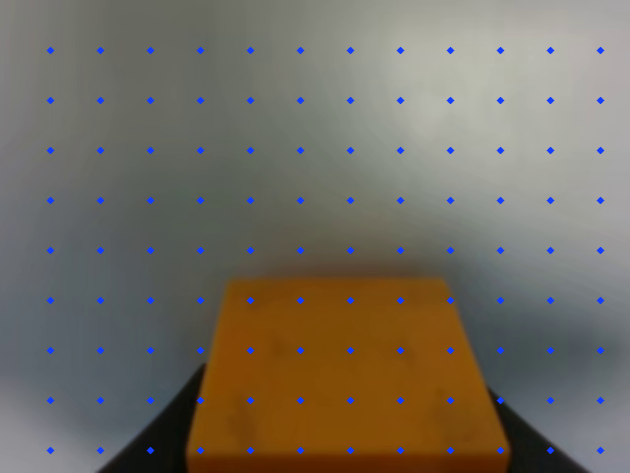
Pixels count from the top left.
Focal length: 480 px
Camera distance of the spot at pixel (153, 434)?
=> 74 millimetres
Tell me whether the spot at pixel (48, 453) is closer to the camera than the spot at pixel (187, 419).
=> no
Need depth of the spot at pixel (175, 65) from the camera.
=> 87 millimetres
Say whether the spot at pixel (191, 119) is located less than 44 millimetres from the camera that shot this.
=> no
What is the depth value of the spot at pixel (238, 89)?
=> 89 millimetres
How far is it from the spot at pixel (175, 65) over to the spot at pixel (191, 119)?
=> 10 millimetres
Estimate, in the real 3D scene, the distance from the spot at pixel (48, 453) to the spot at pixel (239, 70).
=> 112 millimetres
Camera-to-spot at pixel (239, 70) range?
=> 88 millimetres
